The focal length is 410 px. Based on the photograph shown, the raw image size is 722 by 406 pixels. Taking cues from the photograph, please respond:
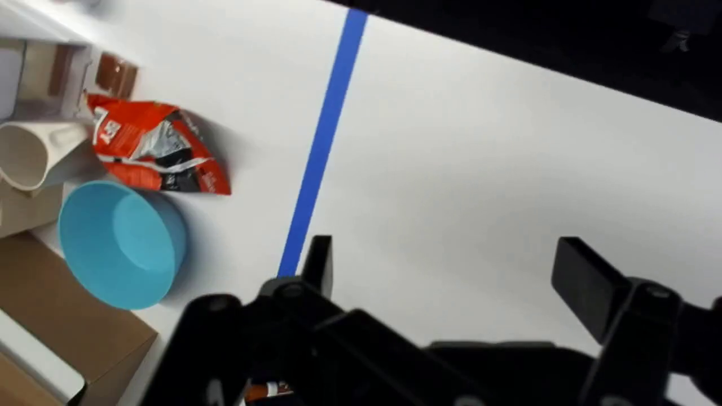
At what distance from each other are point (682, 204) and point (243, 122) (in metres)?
0.47

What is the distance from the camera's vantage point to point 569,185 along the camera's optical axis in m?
0.42

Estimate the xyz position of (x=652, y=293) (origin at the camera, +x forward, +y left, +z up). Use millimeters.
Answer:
(113, -79, -24)

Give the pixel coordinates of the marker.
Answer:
(271, 390)

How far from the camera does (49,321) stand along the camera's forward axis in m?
0.54

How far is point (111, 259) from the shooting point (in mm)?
575

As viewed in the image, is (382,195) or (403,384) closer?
(403,384)

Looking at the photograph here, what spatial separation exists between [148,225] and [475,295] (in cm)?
43.5

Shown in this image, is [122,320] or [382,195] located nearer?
[382,195]

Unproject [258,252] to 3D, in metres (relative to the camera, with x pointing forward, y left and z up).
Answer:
(0.547, 0.140, -0.063)

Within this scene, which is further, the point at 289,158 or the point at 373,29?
the point at 289,158

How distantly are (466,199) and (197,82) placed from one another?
346 millimetres

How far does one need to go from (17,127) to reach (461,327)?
0.57 meters

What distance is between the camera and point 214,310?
0.10 m

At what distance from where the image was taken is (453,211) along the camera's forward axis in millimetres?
458

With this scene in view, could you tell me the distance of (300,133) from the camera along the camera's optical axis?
0.48 meters

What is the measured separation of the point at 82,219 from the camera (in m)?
0.54

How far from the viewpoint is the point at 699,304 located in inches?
16.43
